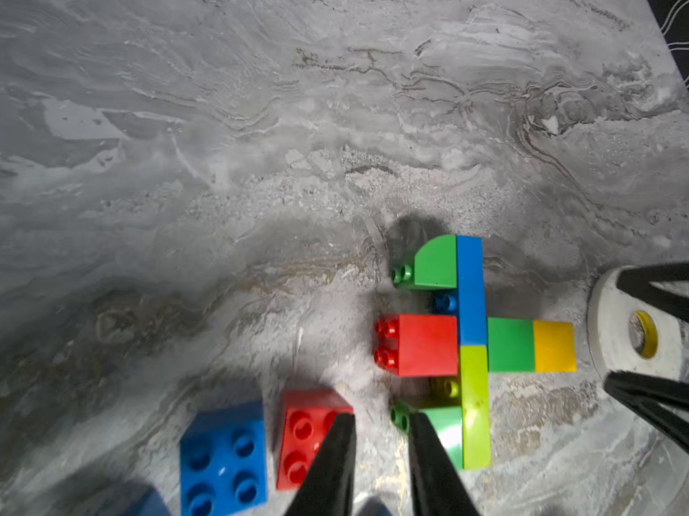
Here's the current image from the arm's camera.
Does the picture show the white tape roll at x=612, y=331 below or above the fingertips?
above
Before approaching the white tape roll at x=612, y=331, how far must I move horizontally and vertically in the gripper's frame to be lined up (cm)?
20 cm right, 9 cm down
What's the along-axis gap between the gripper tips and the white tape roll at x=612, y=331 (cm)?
15 cm
